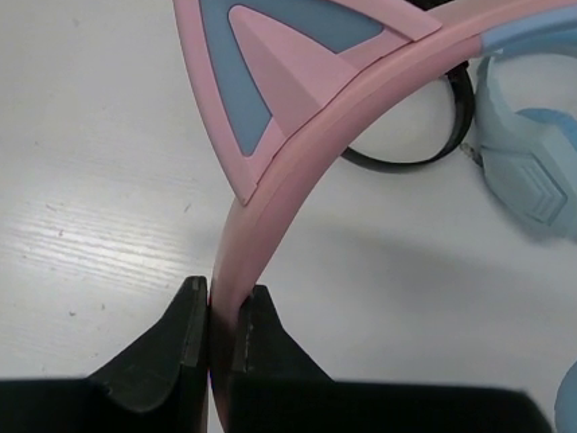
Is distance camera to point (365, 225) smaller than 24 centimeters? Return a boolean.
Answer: False
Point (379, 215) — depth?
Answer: About 49.3 centimeters.
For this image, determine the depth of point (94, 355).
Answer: About 42.5 centimeters.
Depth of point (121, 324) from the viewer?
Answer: About 43.3 centimeters.
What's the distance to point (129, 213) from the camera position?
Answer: About 44.7 centimeters.
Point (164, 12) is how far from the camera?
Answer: About 47.9 centimeters.
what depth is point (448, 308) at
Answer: About 49.4 centimeters.
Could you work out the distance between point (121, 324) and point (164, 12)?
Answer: About 28.2 centimeters.
